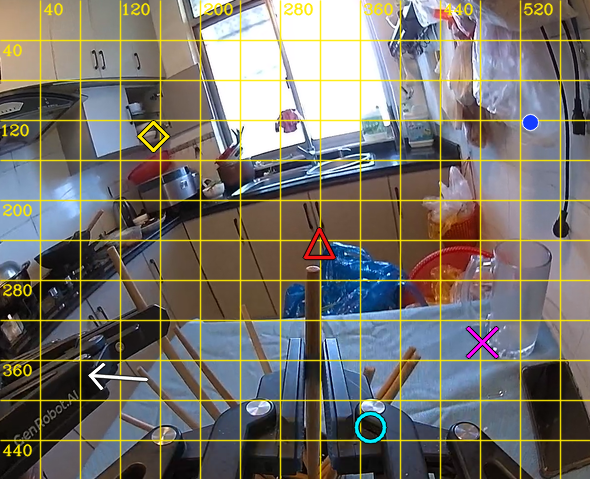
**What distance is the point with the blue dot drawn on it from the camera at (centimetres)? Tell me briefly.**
Maybe 38.2 centimeters.

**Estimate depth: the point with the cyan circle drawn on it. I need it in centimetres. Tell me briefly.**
6.8 centimeters, roughly.

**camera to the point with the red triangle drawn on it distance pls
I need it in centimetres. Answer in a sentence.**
The camera is 146.6 centimeters from the point with the red triangle drawn on it.

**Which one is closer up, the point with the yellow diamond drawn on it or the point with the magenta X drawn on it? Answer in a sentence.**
The point with the magenta X drawn on it.

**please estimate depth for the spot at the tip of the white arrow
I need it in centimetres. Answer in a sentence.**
I'd estimate 8.5 centimeters.

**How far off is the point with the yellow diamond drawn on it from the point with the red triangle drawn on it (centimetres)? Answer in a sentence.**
I'd say 139.8 centimeters.

